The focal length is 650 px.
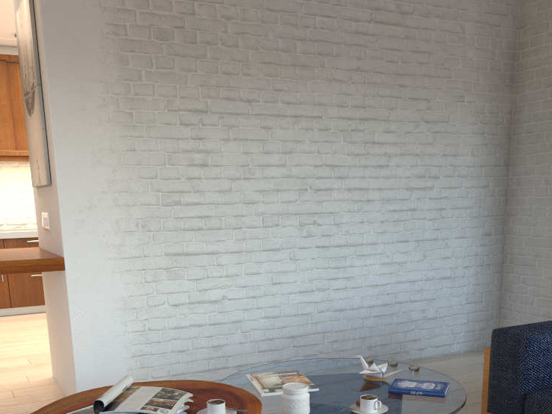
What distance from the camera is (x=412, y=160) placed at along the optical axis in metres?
4.71

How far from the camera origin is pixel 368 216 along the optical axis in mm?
4549

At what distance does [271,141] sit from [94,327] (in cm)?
156

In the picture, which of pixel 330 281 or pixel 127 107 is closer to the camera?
pixel 127 107

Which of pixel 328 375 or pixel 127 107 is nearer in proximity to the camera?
pixel 328 375

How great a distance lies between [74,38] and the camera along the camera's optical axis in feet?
12.1

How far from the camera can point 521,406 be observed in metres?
2.68

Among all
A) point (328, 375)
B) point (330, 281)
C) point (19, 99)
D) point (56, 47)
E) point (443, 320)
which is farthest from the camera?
point (19, 99)

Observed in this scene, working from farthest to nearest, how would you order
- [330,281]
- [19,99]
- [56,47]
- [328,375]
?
[19,99]
[330,281]
[56,47]
[328,375]

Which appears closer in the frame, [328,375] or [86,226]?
[328,375]

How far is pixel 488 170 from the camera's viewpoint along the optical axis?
16.5 feet

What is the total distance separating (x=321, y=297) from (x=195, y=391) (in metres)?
1.91

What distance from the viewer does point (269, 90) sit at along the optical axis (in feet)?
13.8

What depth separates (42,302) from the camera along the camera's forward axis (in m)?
7.25

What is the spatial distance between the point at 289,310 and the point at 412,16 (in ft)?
6.95

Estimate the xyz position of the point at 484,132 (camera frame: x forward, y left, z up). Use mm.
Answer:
(5004, -1537, 532)

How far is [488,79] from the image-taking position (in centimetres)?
501

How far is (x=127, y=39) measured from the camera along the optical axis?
12.5ft

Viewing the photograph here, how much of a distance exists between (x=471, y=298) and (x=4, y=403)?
11.3ft

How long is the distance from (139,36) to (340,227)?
1.68 meters

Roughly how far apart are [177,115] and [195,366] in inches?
58.9

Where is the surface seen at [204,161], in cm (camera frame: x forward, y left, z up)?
(401, 42, 26)

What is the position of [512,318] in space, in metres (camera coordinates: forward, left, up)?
(5.04, -1.87, -0.87)
